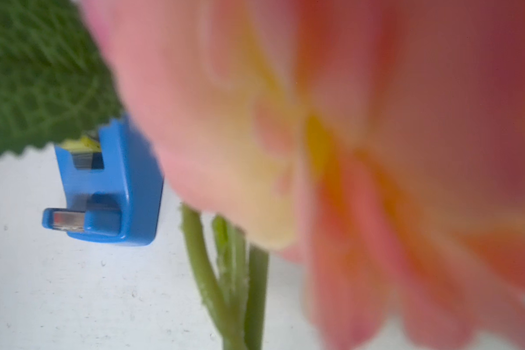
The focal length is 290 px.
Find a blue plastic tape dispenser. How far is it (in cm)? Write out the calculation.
Position in the image: (111, 178)
Endpoints: (60, 172), (162, 187)
Apparent size = sqrt((162 - 60)^2 + (187 - 172)^2) = 103 px
Actual size ≈ 6.0 cm
Distance = focal length * actual size / apparent size = 290 * 6.0 / 103 = 16.9 cm
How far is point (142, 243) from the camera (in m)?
0.18
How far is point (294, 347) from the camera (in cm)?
15.5
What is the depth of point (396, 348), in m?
0.14
